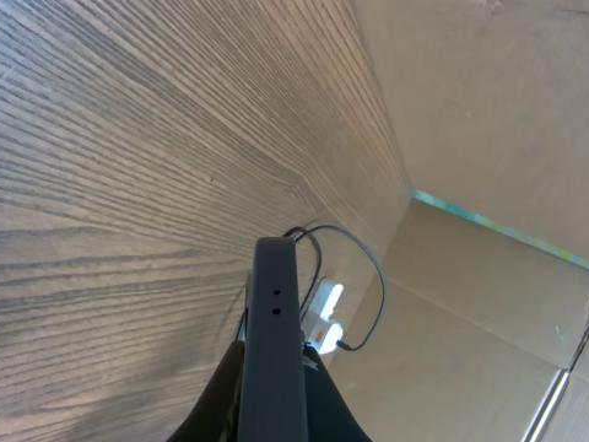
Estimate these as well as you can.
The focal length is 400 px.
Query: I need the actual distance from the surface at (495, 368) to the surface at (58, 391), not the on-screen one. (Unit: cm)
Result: ~89.2 centimetres
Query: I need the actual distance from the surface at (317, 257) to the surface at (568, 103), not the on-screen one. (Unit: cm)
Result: ~33.8 centimetres
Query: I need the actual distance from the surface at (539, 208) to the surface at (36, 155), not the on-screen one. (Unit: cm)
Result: ~71.7 centimetres
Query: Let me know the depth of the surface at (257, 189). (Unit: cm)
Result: Roughly 35.8 centimetres.
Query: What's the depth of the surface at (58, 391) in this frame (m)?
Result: It's 0.247 metres away.
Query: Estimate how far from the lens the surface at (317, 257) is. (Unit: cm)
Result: The surface at (317, 257) sits about 57.4 centimetres away.
